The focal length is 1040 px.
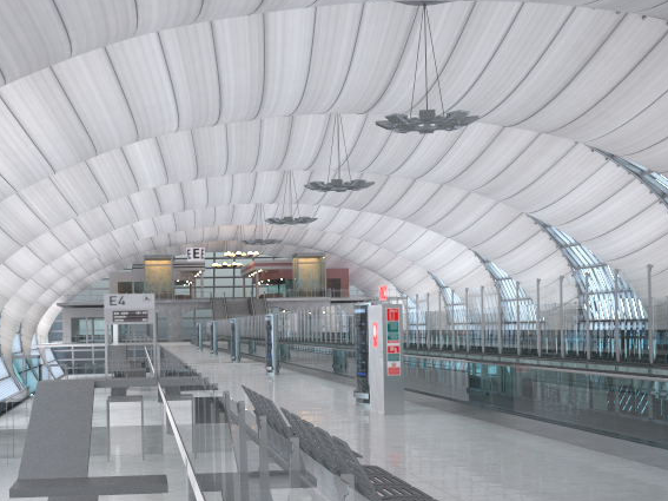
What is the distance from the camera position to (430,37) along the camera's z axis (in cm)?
4484

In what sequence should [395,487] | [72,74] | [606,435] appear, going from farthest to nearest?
[72,74], [606,435], [395,487]

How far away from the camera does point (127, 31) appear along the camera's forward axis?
31443mm

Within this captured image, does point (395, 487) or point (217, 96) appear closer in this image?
point (395, 487)

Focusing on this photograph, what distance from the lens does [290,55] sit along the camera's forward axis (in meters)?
44.6

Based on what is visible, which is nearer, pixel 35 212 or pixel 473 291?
pixel 473 291

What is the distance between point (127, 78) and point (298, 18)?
7414 mm

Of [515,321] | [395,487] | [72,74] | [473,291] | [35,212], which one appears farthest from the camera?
[35,212]

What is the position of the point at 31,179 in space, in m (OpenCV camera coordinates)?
(-13.92, -3.28, 47.32)

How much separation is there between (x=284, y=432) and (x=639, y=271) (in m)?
7.72

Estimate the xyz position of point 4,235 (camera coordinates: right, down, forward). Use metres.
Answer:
(-20.00, -0.97, 62.10)

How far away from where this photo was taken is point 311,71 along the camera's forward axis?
151 ft

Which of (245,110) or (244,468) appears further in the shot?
(245,110)

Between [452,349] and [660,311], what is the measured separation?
29.4ft

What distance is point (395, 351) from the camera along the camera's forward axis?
56.6ft

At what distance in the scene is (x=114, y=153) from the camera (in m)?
60.9

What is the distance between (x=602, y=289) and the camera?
15714 mm

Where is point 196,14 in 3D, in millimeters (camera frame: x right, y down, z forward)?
(-4204, -7142, 31974)

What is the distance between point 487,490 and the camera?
9.22 metres

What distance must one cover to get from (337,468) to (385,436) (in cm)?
781

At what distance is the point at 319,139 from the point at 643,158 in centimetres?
1940

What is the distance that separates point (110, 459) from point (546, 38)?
2835 cm

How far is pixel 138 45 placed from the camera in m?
41.7
